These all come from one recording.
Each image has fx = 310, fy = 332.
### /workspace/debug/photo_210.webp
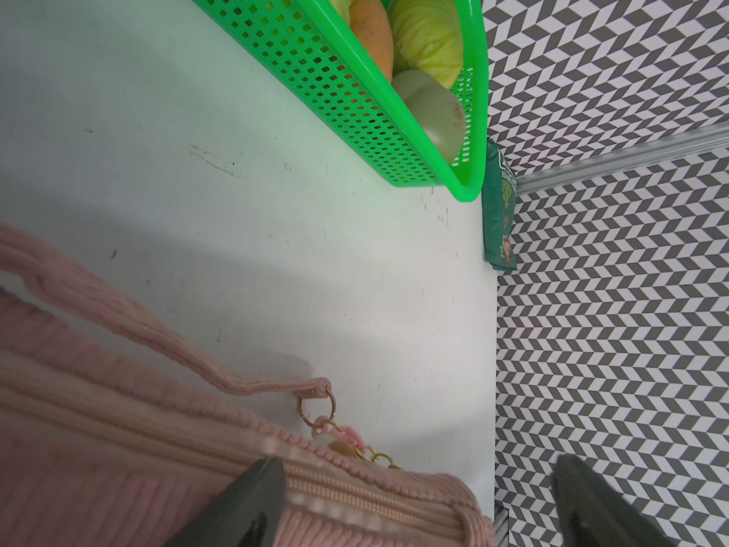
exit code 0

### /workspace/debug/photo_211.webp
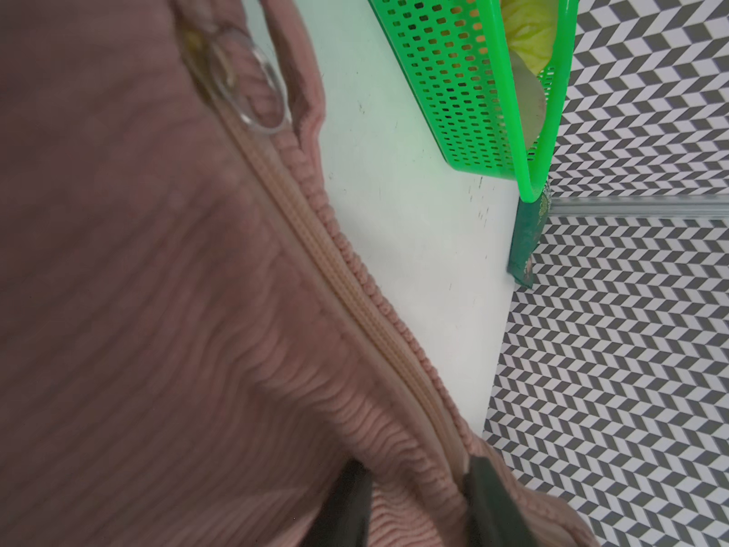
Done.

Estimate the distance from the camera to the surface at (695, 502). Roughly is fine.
508 millimetres

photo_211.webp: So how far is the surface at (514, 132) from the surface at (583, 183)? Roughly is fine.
619 millimetres

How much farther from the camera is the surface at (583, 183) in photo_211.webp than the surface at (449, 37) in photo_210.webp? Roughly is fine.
388 millimetres

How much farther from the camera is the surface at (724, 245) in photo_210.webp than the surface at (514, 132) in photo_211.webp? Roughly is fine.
318 millimetres

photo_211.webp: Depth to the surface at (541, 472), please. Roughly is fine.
656 millimetres

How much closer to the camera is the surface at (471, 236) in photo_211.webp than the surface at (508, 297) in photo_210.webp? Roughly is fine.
320 millimetres

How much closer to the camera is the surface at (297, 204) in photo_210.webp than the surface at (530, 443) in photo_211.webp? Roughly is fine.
413 millimetres

